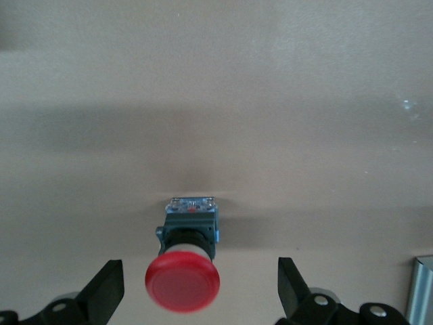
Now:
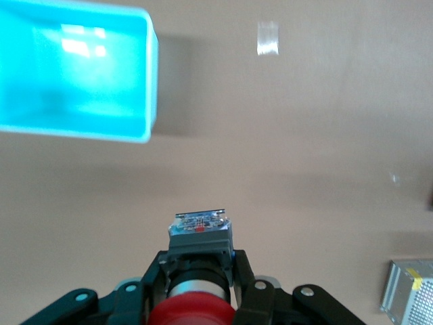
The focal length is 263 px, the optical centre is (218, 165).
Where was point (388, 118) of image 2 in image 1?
out of view
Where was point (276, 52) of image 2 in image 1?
out of view
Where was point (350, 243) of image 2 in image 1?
[340, 233]
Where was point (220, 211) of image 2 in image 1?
moved
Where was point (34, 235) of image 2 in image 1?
out of view
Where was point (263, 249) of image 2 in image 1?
hidden
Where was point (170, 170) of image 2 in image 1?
out of view
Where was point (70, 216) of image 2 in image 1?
out of view
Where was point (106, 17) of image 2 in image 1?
out of view
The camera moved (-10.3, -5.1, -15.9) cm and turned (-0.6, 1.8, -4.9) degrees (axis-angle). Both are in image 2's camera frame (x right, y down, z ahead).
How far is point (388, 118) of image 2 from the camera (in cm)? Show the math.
Same point in image 1: out of view, so can't triangulate
Depth: about 32.3 cm
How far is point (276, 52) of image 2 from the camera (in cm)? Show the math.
Same point in image 1: out of view, so can't triangulate
Depth: about 29.2 cm
